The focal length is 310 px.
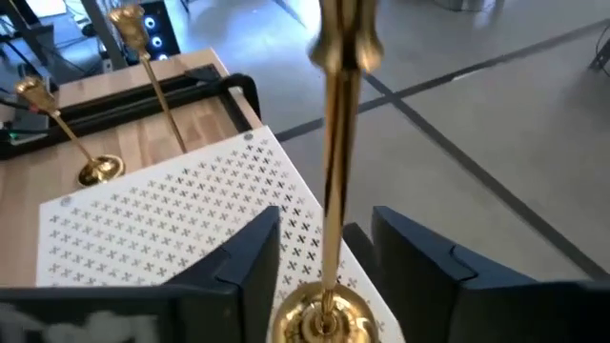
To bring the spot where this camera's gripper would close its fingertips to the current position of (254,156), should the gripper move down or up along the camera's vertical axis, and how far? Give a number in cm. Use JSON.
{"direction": "up", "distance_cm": 3.3}

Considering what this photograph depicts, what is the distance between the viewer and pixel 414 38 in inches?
94.33

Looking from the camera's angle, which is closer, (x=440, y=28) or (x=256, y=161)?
(x=256, y=161)

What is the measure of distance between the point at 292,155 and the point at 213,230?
4.563 feet

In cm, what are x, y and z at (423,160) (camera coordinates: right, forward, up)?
(61.7, 159.0, 5.6)

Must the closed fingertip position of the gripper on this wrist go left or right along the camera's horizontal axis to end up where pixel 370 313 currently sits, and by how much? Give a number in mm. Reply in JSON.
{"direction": "right", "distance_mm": 32}

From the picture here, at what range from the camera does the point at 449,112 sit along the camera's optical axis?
1.82 m

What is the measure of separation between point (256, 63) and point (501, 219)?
1788mm

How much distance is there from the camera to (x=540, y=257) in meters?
1.25

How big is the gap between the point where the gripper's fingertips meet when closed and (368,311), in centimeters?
11.9

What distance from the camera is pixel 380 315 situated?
0.663 feet

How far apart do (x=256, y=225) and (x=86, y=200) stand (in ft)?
0.83

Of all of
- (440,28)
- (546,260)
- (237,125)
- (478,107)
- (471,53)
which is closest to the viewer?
(237,125)

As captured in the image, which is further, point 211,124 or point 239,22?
point 239,22

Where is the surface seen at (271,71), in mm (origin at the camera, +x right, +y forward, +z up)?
(-225, 2146, 690)

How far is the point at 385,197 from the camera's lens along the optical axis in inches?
57.28

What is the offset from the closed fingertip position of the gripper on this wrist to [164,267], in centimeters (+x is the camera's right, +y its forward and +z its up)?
(-11.4, 12.0, -5.3)

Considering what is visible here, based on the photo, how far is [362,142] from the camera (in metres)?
1.69

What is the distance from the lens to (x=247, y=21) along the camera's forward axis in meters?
2.66

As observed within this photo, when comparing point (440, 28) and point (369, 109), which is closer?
point (369, 109)

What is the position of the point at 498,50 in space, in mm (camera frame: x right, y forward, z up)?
(1440, 2259, 895)

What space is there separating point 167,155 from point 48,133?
0.20m

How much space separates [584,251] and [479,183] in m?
0.47

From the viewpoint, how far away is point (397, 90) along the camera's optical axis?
1980 mm

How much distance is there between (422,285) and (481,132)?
6.293ft

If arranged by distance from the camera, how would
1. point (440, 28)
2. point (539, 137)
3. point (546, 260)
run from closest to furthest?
1. point (546, 260)
2. point (539, 137)
3. point (440, 28)

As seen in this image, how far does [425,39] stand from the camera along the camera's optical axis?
2.38 metres
